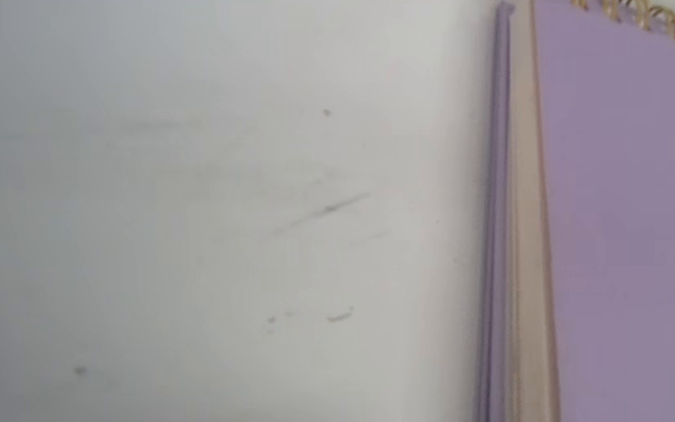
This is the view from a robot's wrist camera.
Question: is point (641, 375) further away than 0.2 metres from cam
Yes or no?
Answer: no

Question: Depth estimate for point (487, 244), please. A rough figure will do.
Answer: about 0.11 metres

Question: Tell me the distance from the viewpoint to point (223, 282). A rough figure will do.
Answer: about 0.08 metres

Question: camera to point (5, 60) longer than camera to point (398, 116)? Yes or no?
Answer: no

Question: How far is point (130, 156) from me, looking through this camera? A rough figure will do.
Answer: about 0.08 metres

Question: How far into the scene is point (337, 186), counting from the camera? A rough figure will do.
Answer: about 0.09 metres

